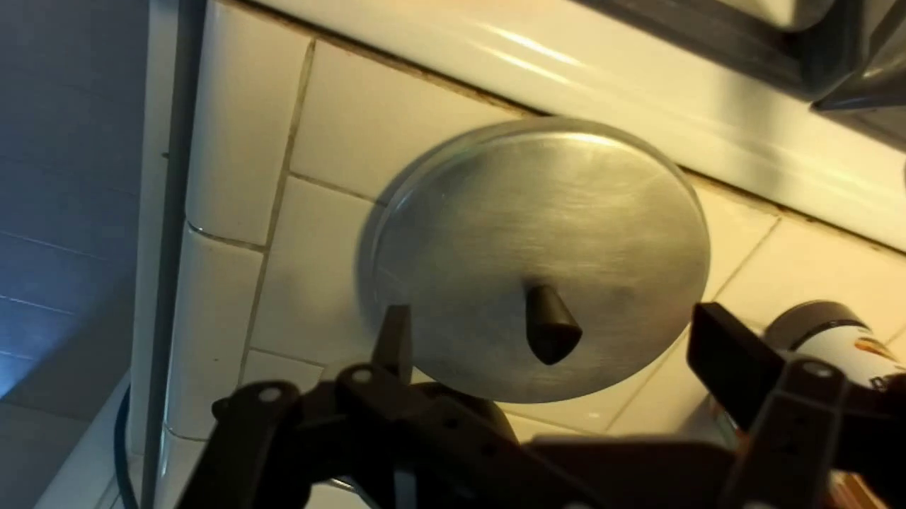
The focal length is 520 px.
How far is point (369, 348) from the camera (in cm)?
28.6
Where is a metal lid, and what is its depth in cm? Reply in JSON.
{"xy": [538, 211], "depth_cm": 20.9}
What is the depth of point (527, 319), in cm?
21.0
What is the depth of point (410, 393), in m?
0.106
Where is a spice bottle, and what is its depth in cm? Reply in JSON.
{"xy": [828, 329], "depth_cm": 25.7}
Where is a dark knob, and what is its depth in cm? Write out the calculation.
Location: (550, 325)
Edges: (527, 336), (568, 310)
Size in pixels = √((568 - 527)² + (336 - 310)²) = 49 px
Actual size ≈ 1.9 cm
Depth = focal length · actual size / size in pixels = 520 · 1.9 / 49 = 20.2 cm
